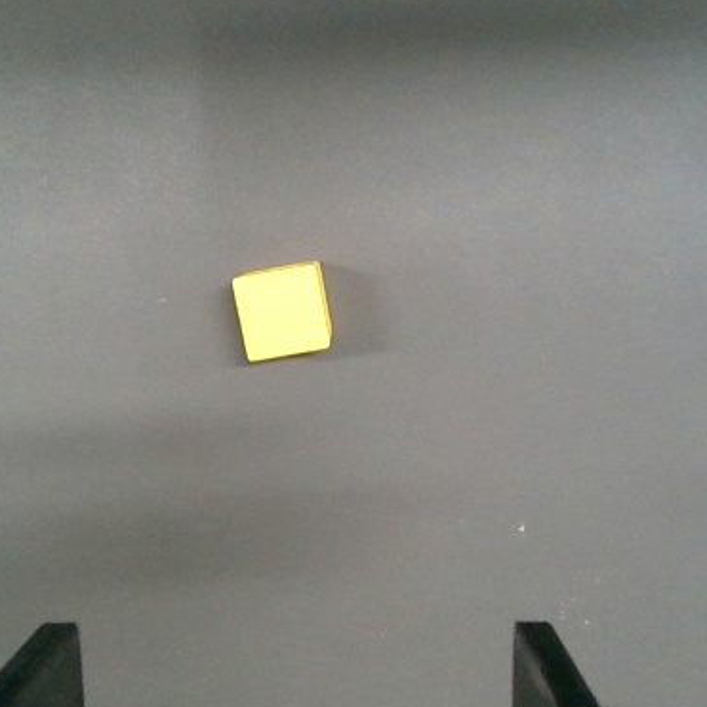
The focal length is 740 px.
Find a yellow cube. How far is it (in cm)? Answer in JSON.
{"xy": [281, 300], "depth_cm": 43.0}
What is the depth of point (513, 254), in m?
0.47
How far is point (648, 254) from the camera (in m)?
0.47
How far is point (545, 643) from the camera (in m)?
0.14
